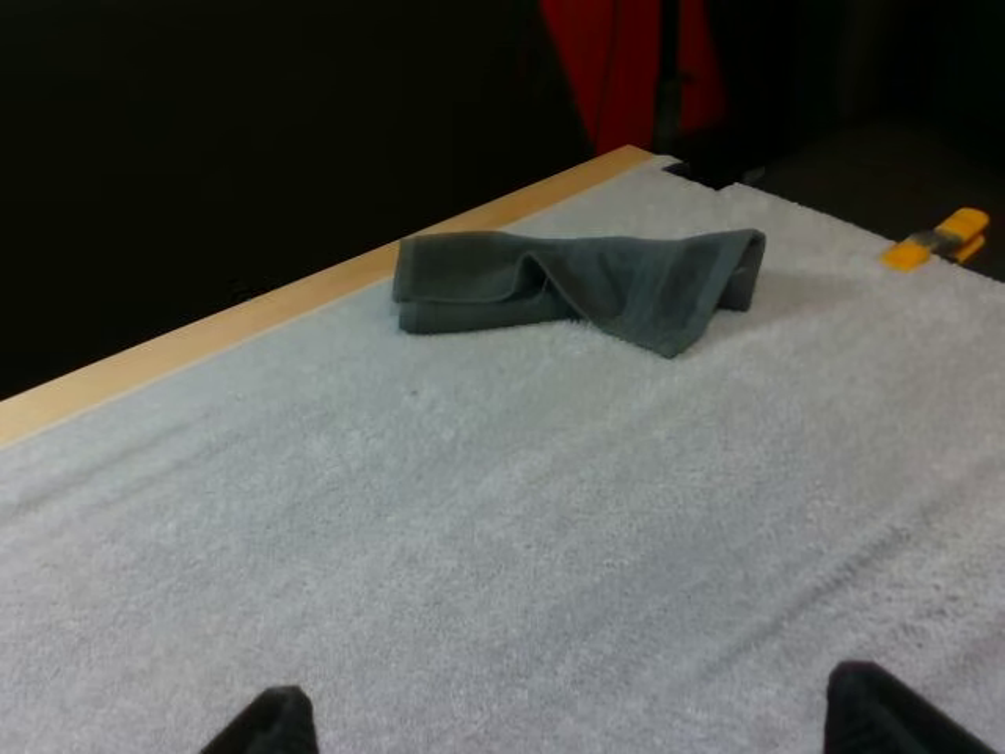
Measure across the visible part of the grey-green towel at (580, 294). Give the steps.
Actual size ≈ 24.6 cm
Endpoints: (394, 297), (752, 293)
Size in pixels = √((752 − 394)² + (297 − 293)²) = 358 px
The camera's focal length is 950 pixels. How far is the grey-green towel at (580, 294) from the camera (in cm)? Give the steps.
Distance from the camera = focal length × actual size ÷ size in pixels = 950 × 24.6 ÷ 358 = 65.3 cm
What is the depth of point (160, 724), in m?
0.421
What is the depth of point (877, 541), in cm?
47.4
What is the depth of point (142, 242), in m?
0.874
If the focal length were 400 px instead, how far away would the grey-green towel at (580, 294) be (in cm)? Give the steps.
Distance from the camera = focal length × actual size ÷ size in pixels = 400 × 24.6 ÷ 358 = 27.5 cm
